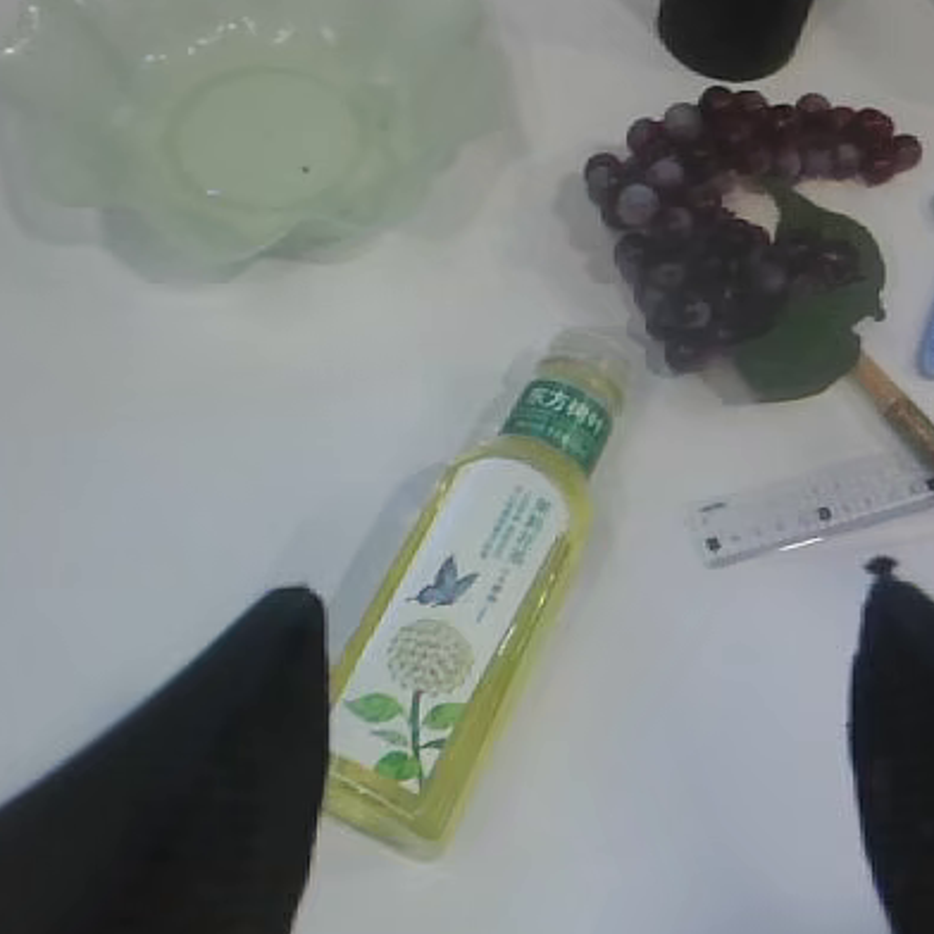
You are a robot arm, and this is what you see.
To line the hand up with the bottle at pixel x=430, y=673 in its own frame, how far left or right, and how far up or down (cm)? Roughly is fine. The alignment correction needed for the bottle at pixel x=430, y=673 in the gripper's own frame is 5 centimetres left and 16 centimetres down.
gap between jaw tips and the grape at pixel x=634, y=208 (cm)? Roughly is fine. 40 centimetres.
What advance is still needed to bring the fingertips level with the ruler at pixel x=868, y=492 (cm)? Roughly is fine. 35 centimetres.
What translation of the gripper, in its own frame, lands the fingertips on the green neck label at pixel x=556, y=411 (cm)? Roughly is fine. 1 centimetre left / 11 centimetres down / 32 centimetres forward.
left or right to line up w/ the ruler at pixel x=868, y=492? Right.
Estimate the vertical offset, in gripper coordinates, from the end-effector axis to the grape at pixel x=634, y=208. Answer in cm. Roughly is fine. In the gripper's own frame, the vertical correction needed to align with the grape at pixel x=634, y=208 is 5 centimetres down.
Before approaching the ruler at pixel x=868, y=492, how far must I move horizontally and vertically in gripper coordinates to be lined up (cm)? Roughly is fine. The alignment correction needed for the ruler at pixel x=868, y=492 in the gripper's frame is 12 centimetres right and 16 centimetres down.
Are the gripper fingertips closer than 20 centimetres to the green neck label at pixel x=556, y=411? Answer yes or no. No.
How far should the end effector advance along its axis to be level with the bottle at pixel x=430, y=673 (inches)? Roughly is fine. 9 inches.
